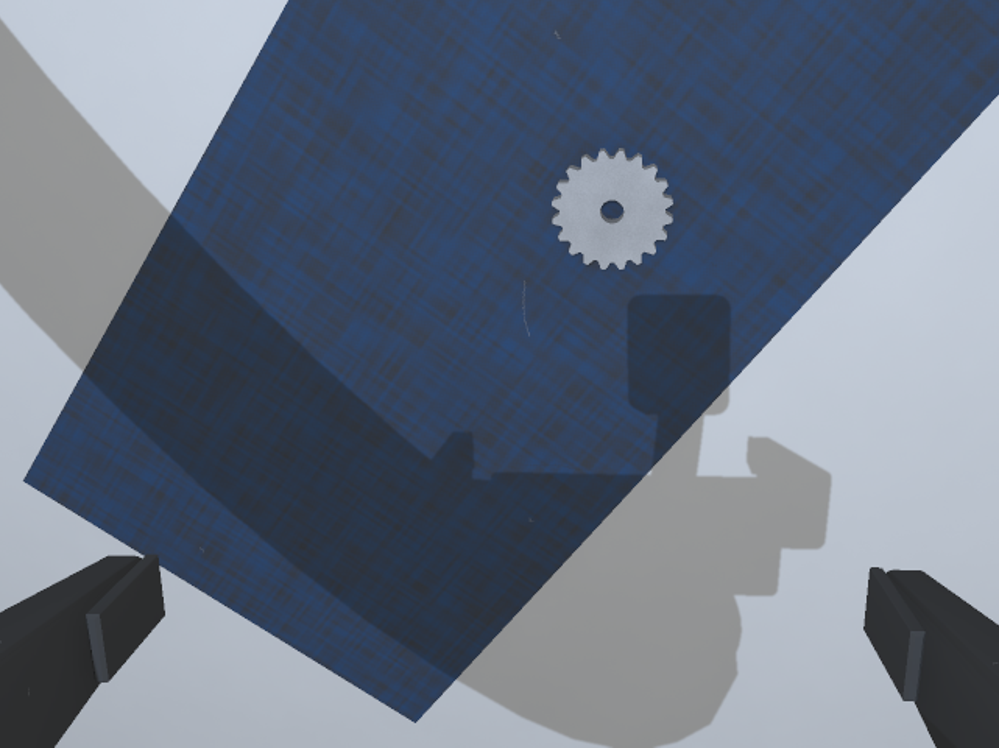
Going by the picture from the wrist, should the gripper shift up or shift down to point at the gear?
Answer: up
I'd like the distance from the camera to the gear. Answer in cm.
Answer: 38
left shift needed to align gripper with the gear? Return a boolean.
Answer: False
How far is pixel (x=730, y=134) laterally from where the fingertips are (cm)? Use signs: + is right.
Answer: 8
